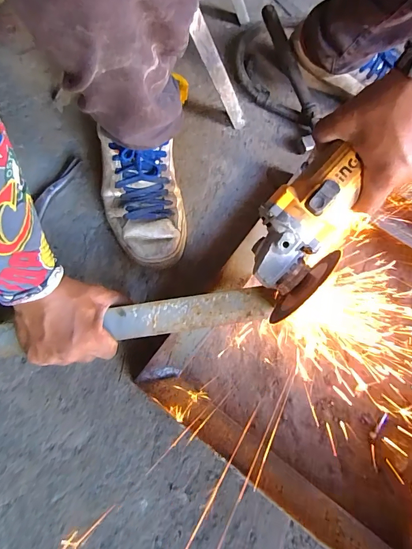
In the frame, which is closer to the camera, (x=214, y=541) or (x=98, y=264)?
(x=214, y=541)

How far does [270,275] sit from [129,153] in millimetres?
226

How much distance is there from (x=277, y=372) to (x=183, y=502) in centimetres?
18.0

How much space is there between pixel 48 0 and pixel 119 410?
40.7cm

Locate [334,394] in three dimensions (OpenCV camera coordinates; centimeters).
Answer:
(15.8, 14.7, 47.0)

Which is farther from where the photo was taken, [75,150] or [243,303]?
[75,150]

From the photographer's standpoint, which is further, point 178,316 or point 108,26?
point 178,316

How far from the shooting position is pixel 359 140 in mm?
321

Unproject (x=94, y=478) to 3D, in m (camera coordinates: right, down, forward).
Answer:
(-0.125, 0.226, 0.419)

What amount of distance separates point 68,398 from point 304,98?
56.3 centimetres

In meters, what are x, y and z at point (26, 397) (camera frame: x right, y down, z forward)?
(-0.215, 0.146, 0.438)

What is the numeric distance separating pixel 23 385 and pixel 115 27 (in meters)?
0.41

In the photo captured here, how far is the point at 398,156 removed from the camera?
31.0 cm

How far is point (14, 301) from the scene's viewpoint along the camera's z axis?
0.36 metres

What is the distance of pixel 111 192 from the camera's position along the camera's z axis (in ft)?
1.59

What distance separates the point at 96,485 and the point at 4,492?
0.10m

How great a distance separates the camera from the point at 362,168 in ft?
1.10

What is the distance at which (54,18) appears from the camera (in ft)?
0.59

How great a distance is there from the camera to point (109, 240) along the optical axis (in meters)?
0.51

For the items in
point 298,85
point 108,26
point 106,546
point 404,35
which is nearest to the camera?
point 108,26

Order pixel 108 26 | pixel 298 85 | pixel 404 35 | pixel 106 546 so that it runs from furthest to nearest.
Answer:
1. pixel 298 85
2. pixel 404 35
3. pixel 106 546
4. pixel 108 26

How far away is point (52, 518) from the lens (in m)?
0.41

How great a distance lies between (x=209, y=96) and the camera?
0.61 metres
